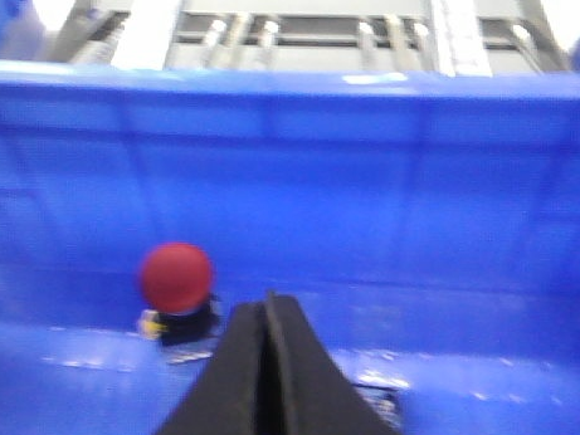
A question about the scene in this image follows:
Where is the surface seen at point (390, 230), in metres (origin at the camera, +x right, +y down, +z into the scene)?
(0.053, 0.007, 0.332)

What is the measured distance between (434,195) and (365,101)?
0.07 metres

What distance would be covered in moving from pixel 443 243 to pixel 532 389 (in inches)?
3.54

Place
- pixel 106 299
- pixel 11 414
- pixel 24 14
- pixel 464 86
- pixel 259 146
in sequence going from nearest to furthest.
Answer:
1. pixel 464 86
2. pixel 259 146
3. pixel 11 414
4. pixel 106 299
5. pixel 24 14

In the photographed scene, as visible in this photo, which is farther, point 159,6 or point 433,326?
point 159,6

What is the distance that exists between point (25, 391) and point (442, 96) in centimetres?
27.0

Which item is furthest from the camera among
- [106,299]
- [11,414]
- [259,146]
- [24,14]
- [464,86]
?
[24,14]

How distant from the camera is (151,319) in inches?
13.00

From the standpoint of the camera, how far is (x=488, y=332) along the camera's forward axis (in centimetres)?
36.0

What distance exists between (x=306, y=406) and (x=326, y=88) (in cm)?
19.5

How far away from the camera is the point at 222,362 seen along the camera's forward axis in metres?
0.09

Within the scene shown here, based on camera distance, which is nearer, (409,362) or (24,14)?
(409,362)

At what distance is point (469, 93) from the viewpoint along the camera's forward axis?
0.26m

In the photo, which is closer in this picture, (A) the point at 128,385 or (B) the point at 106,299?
(A) the point at 128,385

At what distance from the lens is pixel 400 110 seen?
26.2 cm

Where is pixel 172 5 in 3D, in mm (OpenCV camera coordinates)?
(-112, -202, 575)

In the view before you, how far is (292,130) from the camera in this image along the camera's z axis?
27.6cm

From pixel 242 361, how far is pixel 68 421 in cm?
28.1

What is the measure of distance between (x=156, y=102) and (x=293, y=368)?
203mm

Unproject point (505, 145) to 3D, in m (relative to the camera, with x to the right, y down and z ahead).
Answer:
(0.095, -0.032, 0.276)

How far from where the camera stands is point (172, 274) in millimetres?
301

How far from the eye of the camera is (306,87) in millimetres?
259

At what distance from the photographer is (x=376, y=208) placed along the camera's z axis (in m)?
0.32
